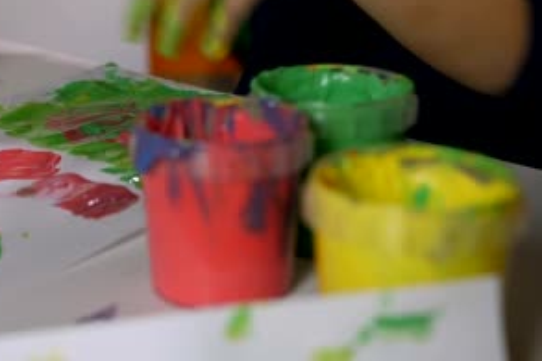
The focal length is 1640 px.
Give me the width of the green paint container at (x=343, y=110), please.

around 6.5 cm

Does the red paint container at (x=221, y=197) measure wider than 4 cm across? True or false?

true

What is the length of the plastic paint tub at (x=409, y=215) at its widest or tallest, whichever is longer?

around 7.4 cm

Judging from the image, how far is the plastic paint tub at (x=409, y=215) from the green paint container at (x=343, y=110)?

around 8.6 cm

